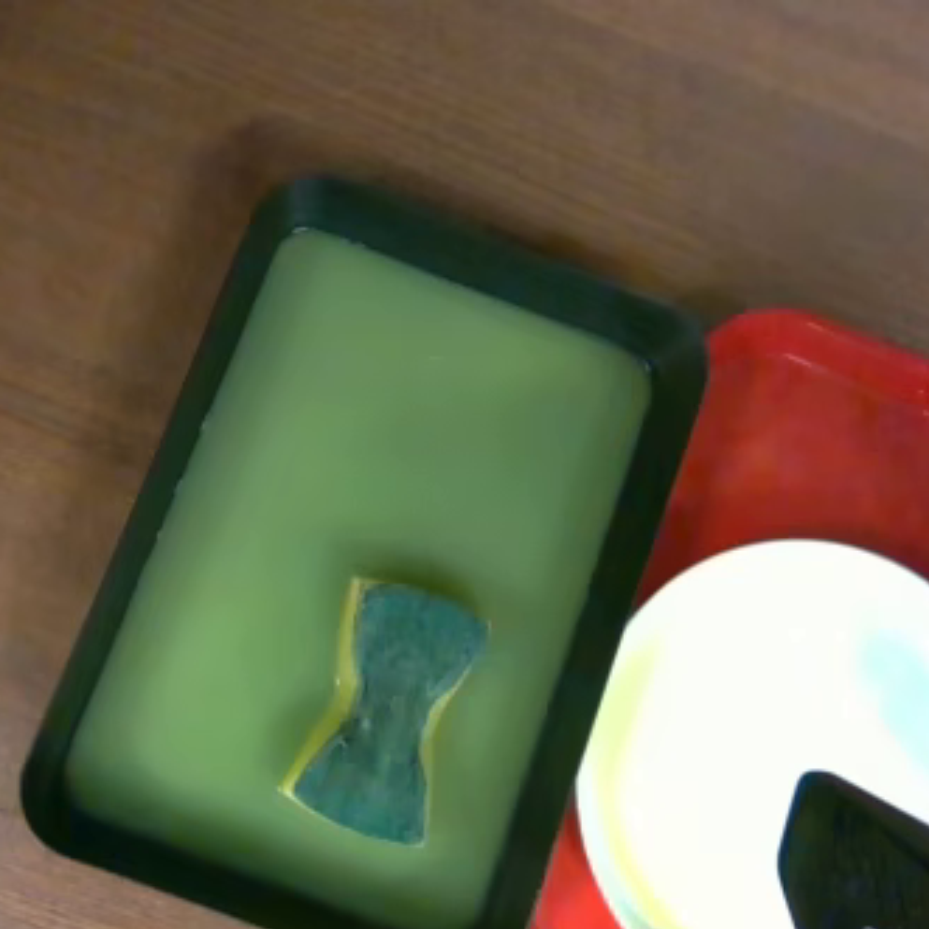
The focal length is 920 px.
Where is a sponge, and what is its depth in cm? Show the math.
Pixel: (411, 632)
Edge pixels: (349, 827), (429, 593)
Size in the image = sqrt((429 - 349)**2 + (827 - 593)**2) = 247 px
True size ~ 9.5 cm
Depth = focal length * true size / size in the image = 920 * 9.5 / 247 = 35.4 cm
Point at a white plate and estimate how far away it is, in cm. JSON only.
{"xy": [804, 663], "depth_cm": 37.7}
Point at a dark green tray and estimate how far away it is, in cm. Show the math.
Pixel: (355, 211)
Edge pixels: (249, 918), (503, 239)
Size in the image = sqrt((503 - 249)**2 + (918 - 239)**2) = 725 px
True size ~ 28.0 cm
Depth = focal length * true size / size in the image = 920 * 28.0 / 725 = 35.5 cm
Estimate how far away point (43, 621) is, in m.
0.362
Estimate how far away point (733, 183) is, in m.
0.410
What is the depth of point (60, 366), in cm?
37.7
